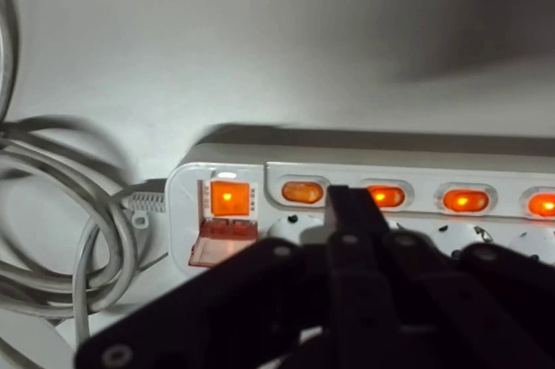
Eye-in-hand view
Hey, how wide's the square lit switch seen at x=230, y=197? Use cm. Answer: 2.2 cm
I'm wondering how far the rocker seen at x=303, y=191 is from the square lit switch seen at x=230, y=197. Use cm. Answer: 4.0 cm
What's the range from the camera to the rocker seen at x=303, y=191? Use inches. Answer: 10.3 in
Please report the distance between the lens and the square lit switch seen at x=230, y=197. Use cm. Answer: 26.8 cm
